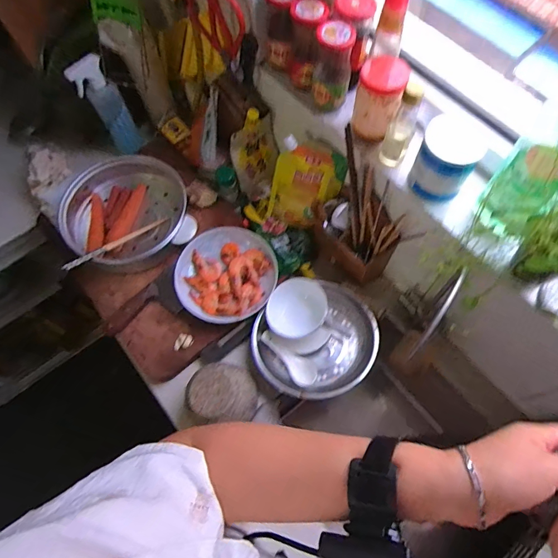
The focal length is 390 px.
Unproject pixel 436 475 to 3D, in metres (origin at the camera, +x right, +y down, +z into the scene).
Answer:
(0.114, 0.142, 0.273)

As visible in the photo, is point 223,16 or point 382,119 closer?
point 382,119

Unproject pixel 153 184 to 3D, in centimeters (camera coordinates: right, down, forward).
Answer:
(-28.7, -21.6, 92.0)

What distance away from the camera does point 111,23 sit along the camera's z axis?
75.0cm

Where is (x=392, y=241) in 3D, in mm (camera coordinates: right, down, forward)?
(208, -68, 709)

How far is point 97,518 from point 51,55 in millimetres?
965

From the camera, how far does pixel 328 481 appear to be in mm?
295

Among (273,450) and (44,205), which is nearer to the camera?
(273,450)

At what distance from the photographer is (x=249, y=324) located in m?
0.795

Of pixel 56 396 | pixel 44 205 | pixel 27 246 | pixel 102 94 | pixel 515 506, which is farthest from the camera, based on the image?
pixel 56 396

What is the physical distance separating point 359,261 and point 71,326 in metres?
1.422

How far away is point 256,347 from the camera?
2.522ft

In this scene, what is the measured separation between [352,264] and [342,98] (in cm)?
29.7

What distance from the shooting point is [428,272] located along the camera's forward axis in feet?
2.470

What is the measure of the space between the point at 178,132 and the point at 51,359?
1282mm

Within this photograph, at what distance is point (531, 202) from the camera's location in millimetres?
490

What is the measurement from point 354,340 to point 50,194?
0.771m

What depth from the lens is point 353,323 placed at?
30.58 inches

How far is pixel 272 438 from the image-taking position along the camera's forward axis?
0.321 metres

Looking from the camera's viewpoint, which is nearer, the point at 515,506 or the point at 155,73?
the point at 515,506

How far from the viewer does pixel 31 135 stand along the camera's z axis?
1.088m

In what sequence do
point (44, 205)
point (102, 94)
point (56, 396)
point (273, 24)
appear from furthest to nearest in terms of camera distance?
1. point (56, 396)
2. point (44, 205)
3. point (102, 94)
4. point (273, 24)

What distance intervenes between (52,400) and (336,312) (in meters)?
1.594
